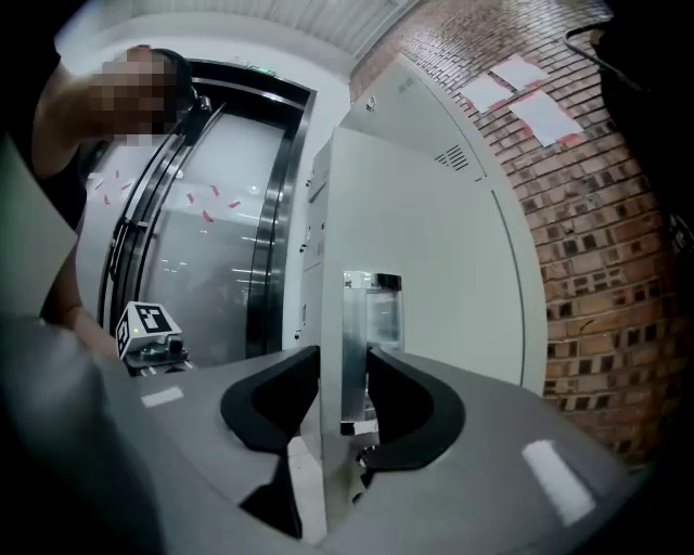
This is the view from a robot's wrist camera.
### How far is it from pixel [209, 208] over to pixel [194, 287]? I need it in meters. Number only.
0.534

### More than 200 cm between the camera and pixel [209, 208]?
Nope.

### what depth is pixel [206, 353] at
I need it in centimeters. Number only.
72.5

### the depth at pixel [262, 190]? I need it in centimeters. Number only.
104.5

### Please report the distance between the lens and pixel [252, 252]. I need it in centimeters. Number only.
95.4

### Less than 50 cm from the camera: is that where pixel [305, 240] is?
Nope.

